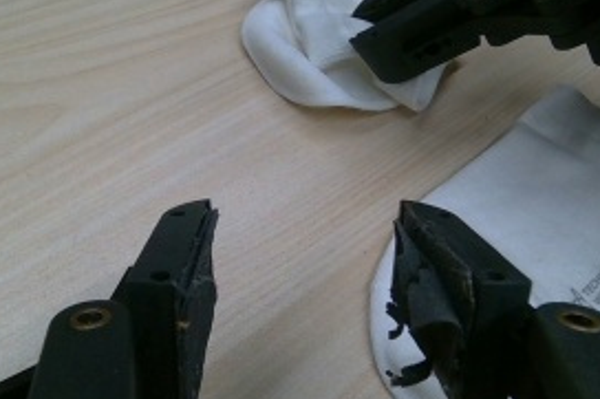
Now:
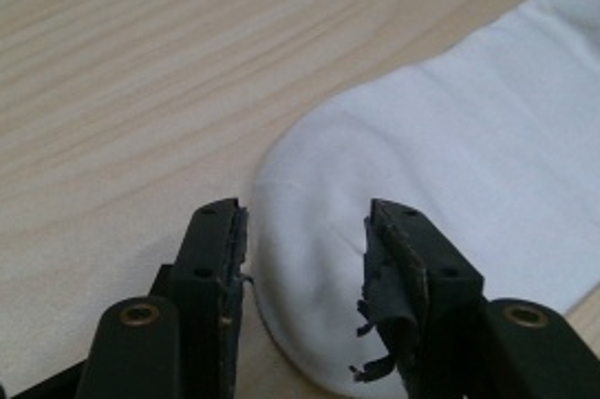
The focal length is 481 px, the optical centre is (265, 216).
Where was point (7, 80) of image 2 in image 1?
[7, 0]
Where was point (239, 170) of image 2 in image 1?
[172, 62]
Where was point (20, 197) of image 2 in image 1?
[18, 66]
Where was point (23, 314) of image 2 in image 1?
[21, 127]
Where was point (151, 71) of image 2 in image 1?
[111, 4]
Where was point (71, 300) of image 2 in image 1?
[55, 122]
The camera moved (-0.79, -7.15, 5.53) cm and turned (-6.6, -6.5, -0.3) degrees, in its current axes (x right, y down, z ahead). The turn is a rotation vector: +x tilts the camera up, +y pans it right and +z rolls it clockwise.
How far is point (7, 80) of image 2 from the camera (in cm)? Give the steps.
Same point in image 1: (7, 0)
Lens distortion: small
With the camera's turn undone = (7, 0) rotated by (6.6, 6.5, 0.3) degrees = (62, -58)
Disparity in y = -58 − 80 = -138 px
Pixels from centre = -58 − 216 = -274 px
Depth = (focal length × move down − pixels from centre × move ahead) ÷ disparity = (481 × (-7.15) − (-274) × 5.53) ÷ (-138) = (-3439.15 − (-1515.22)) ÷ (-138) = -1923.93 ÷ (-138) = 13.9 cm
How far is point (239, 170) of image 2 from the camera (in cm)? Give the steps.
Same point in image 1: (172, 62)
Lens distortion: small
With the camera's turn undone = (172, 62) rotated by (6.6, 6.5, 0.3) degrees = (226, 1)
Disparity in y = 1 − 170 = -169 px
Pixels from centre = 1 − 216 = -215 px
Depth = (focal length × move down − pixels from centre × move ahead) ÷ disparity = (481 × (-7.15) − (-215) × 5.53) ÷ (-169) = (-3439.15 − (-1188.95)) ÷ (-169) = -2250.2 ÷ (-169) = 13.3 cm
